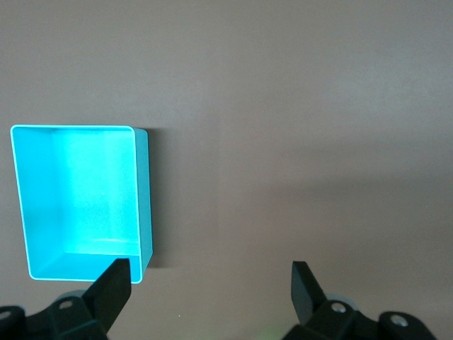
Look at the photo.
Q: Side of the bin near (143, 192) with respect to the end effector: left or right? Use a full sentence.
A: The bin near (143, 192) lies to the gripper's left.
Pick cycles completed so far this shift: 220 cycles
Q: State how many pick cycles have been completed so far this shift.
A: 220 cycles have been completed so far this shift.
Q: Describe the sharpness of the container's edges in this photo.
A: Fairly sharp and clear
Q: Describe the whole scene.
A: An empty, bright cyan open container sits on the left side of a plain grey-brown surface. Two black gripper fingers reach in from the bottom edge, and the rest of the surface is bare.
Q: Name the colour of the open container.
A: The open container is bright cyan blue.
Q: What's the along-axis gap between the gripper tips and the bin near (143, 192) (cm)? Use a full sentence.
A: Projected onto the approach axis, the distance from the fingertips to the bin near (143, 192) comes to 41.6 cm.
